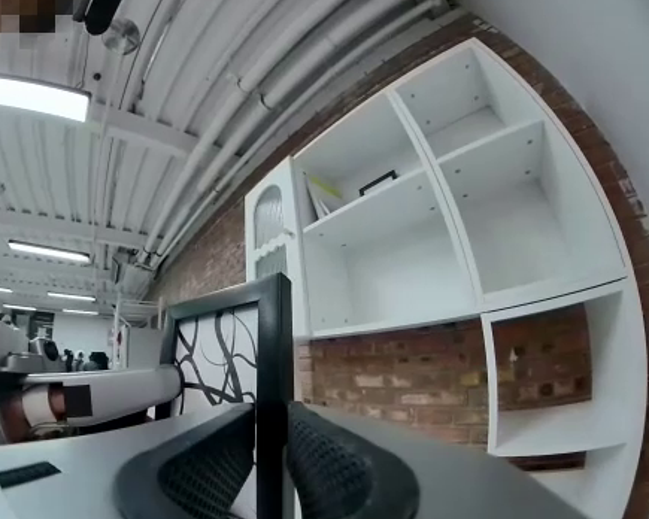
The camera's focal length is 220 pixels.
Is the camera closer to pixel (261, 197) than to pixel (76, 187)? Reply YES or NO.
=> YES
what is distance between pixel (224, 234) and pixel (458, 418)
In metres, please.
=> 1.76 m
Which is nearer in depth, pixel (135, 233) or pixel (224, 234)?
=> Pixel (224, 234)
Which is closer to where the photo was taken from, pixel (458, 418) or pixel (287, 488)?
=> Pixel (287, 488)
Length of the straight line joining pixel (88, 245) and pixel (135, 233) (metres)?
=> 0.81 m
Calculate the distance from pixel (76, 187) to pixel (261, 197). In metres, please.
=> 2.36 m
